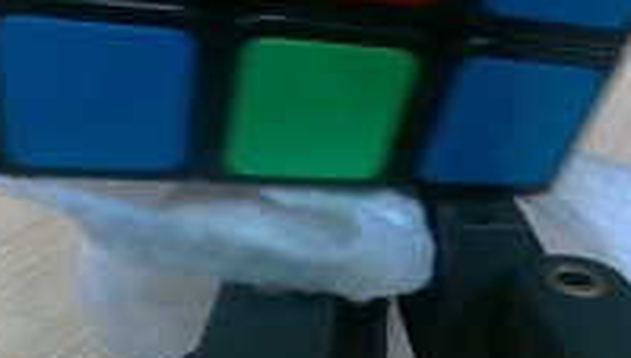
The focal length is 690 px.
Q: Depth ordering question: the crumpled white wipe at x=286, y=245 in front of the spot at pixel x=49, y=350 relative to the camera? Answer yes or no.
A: yes
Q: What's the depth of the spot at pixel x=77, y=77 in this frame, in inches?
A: The camera is 3 in from the spot at pixel x=77, y=77.
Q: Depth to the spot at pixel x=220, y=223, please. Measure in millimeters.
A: 82 mm or so.
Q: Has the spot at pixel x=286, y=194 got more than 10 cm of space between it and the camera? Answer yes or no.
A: no
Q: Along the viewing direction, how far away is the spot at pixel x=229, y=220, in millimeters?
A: Close to 82 mm.
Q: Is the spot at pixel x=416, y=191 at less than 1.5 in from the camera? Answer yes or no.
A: no
